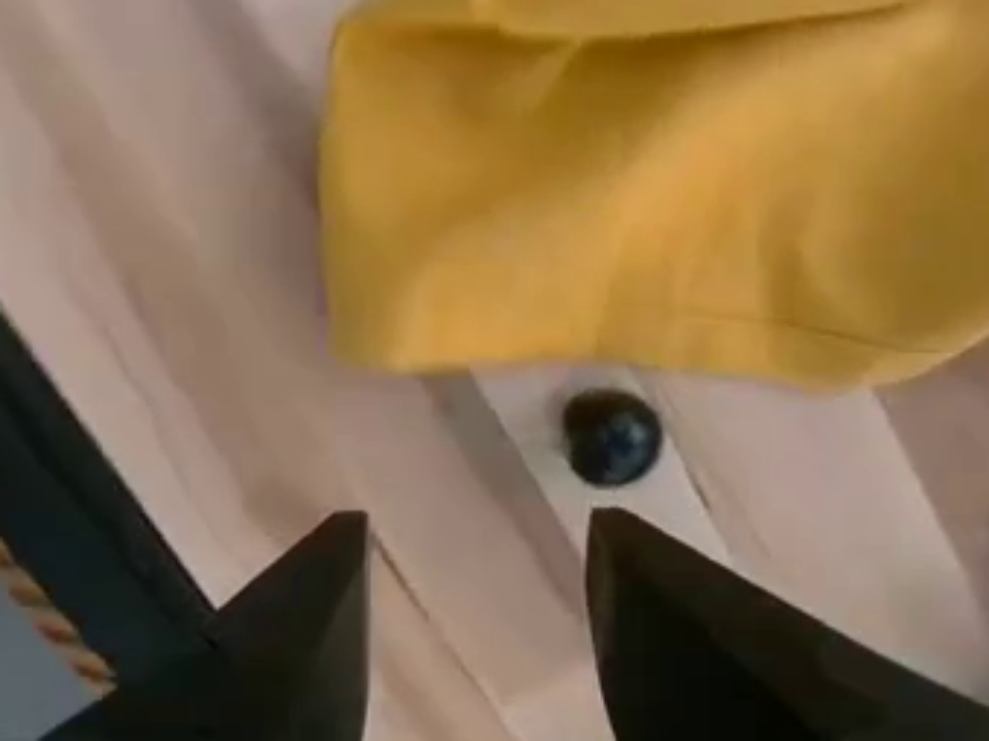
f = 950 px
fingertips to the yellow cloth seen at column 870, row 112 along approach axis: 13 cm
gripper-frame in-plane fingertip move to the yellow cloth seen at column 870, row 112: 10 cm to the right; 4 cm up
